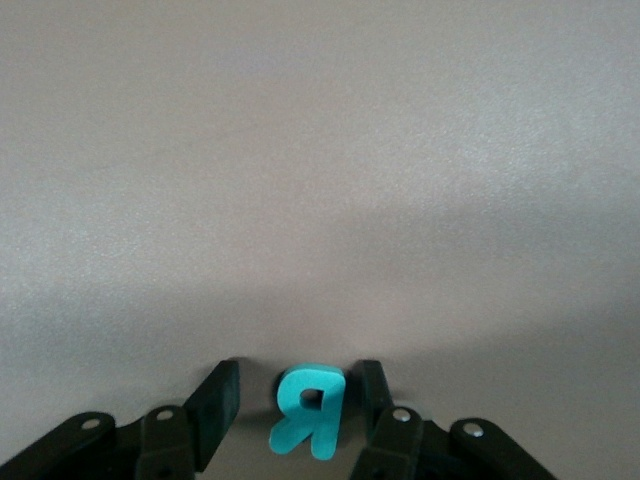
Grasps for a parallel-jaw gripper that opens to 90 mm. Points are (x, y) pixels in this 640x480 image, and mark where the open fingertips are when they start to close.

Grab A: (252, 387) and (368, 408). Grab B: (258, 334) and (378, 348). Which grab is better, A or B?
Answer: A

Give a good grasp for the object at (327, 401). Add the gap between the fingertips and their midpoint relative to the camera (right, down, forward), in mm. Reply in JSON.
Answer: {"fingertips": [[249, 398], [368, 415]], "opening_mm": 47, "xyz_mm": [-6, 63, 151]}

